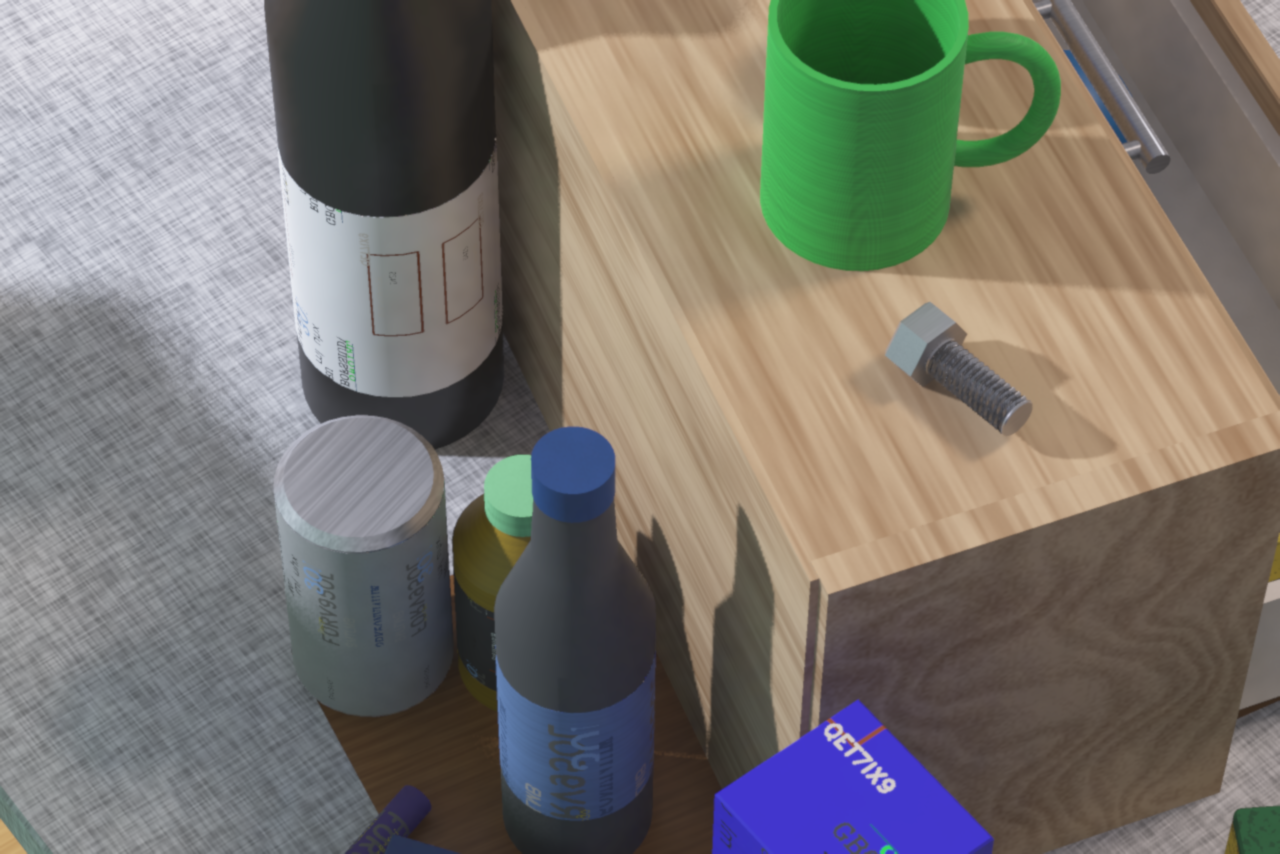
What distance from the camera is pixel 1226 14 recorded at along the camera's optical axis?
1.682 m

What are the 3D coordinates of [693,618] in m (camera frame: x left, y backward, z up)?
(-0.021, -1.526, -0.075)

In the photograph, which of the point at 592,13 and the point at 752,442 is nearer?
the point at 752,442

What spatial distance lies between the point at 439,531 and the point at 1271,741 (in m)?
0.351

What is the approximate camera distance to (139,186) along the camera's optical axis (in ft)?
5.772

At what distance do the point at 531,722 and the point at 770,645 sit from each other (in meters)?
0.102

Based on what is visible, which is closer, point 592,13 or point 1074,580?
point 1074,580

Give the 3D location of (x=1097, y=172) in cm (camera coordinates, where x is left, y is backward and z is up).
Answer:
(-17.1, -146.0, 9.5)

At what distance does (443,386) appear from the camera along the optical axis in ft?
5.374

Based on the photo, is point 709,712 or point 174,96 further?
point 174,96

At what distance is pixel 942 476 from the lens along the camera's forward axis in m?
1.373

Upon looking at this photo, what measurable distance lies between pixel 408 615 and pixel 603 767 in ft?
0.352

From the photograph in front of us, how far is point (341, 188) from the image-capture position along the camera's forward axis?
5.036 feet

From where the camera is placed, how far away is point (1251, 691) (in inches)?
61.59

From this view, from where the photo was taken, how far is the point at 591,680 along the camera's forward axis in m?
1.434

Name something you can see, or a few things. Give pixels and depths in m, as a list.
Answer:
- can (365, 564): 1.497 m
- bolt (956, 368): 1.380 m

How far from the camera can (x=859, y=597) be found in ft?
4.430
